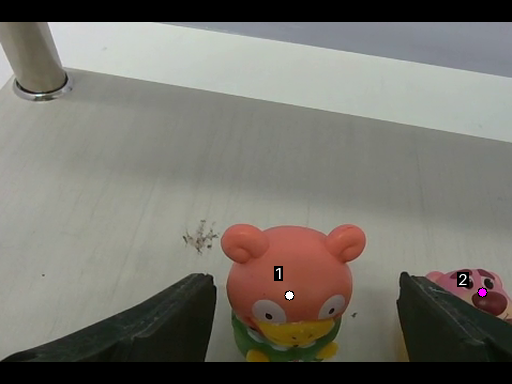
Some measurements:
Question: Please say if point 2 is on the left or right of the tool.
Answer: right

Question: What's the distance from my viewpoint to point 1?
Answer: 12cm

